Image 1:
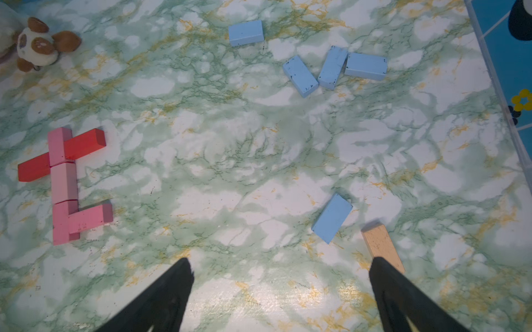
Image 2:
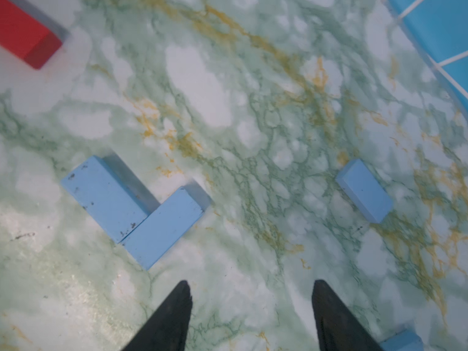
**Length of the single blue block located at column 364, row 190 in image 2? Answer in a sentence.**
I'd guess 2.6 inches.

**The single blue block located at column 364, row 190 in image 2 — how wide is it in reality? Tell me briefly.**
About 1.3 inches across.

